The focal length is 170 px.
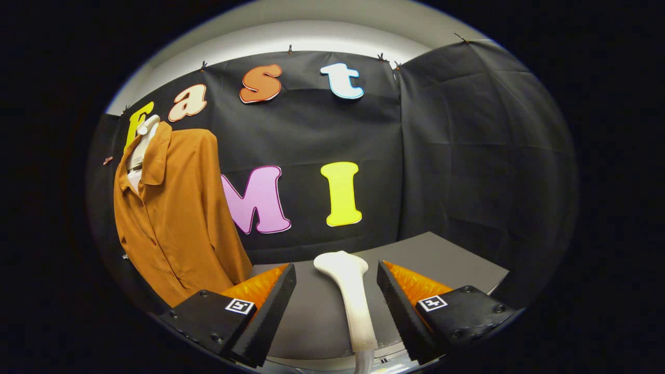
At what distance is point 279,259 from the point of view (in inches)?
28.90

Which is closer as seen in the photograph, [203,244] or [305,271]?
[203,244]

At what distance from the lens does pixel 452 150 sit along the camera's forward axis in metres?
0.66

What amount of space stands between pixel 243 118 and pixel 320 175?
46.7cm

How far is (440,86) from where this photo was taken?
23.69 inches

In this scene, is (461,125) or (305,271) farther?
(461,125)

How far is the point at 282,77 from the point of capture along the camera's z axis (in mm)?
593

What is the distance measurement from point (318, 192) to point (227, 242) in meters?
0.51

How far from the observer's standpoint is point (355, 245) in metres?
0.86

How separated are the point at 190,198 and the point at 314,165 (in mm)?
556

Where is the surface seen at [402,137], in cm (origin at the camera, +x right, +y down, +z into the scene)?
(37.0, -36.3, 86.1)

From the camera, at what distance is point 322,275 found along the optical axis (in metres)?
0.33

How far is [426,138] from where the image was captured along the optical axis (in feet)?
2.50

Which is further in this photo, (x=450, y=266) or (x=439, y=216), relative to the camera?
(x=439, y=216)

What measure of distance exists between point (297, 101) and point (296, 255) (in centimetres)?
83.1

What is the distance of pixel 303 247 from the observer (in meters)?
0.77

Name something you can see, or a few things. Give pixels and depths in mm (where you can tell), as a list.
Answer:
- white garment steamer [350,295]: 220 mm
- grey table [468,259]: 272 mm
- white dress form [141,145]
- brown shirt [176,223]

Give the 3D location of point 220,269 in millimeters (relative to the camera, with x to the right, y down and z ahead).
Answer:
(-223, 167, 238)
